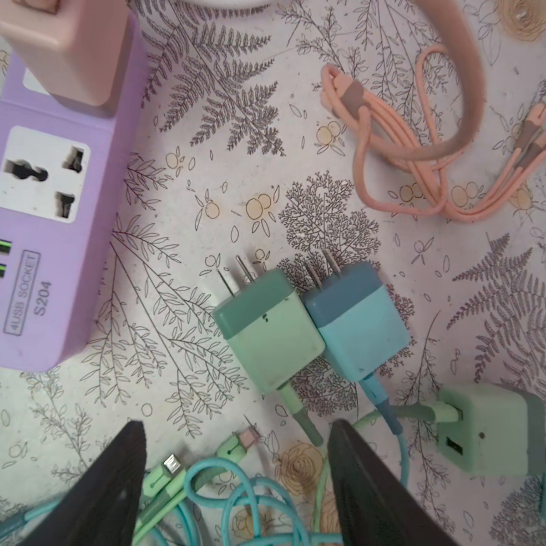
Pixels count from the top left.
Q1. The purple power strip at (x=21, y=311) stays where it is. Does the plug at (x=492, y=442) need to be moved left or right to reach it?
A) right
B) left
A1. B

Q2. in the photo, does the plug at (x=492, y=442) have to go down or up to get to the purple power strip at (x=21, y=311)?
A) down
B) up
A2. B

